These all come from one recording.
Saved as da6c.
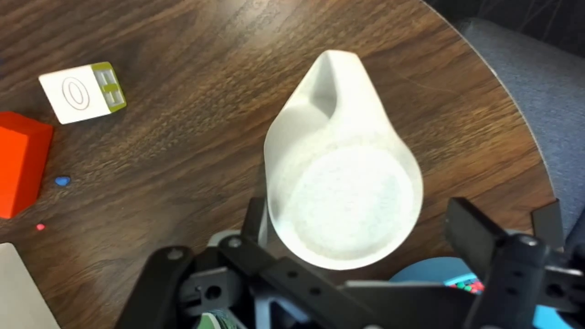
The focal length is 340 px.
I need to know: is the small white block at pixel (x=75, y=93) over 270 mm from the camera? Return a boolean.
False
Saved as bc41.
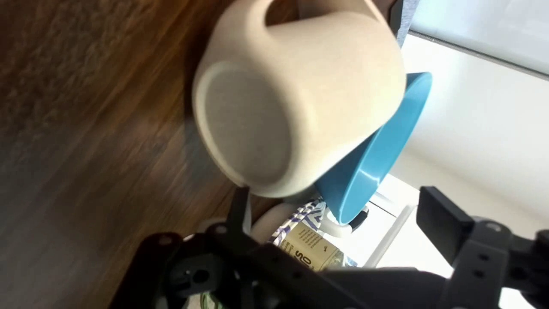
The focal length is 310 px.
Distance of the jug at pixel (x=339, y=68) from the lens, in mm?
140 mm.
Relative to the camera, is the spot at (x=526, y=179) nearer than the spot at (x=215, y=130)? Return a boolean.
False
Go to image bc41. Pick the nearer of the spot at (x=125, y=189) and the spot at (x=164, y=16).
The spot at (x=164, y=16).
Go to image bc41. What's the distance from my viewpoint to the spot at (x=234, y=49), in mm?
130 mm.
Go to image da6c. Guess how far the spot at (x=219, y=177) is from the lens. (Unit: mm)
264 mm.
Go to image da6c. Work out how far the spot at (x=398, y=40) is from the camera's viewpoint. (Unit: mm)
244 mm.
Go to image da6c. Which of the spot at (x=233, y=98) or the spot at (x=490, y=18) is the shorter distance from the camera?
The spot at (x=233, y=98).
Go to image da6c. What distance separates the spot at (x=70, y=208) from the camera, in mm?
259 mm.
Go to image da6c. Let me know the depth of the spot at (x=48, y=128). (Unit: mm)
232 mm.
